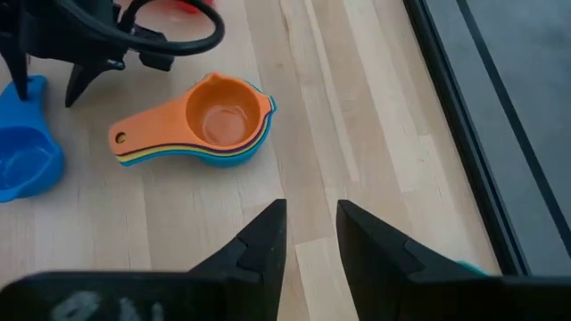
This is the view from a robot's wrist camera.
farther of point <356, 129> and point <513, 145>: Point <513, 145>.
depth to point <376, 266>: 69 millimetres.
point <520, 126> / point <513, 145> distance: 130 millimetres.
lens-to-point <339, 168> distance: 337 millimetres.
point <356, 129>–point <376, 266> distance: 299 millimetres.
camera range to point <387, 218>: 333 millimetres.
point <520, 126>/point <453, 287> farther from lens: Point <520, 126>.
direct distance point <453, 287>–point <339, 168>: 297 millimetres.
